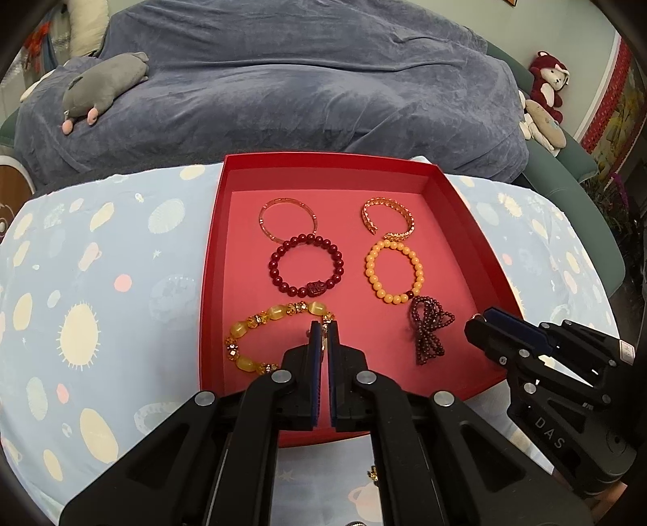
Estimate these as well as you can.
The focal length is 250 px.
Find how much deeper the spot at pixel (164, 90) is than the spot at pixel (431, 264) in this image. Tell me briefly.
31.3 cm behind.
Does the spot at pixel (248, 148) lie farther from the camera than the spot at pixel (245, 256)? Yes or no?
Yes.
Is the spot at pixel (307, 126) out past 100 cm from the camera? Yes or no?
No.
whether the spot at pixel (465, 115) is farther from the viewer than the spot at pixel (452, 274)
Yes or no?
Yes.
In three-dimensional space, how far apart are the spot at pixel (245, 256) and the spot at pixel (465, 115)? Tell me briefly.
Roughly 100.3 cm in a straight line.
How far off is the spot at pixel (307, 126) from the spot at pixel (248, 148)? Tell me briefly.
Roughly 18.5 cm in a straight line.
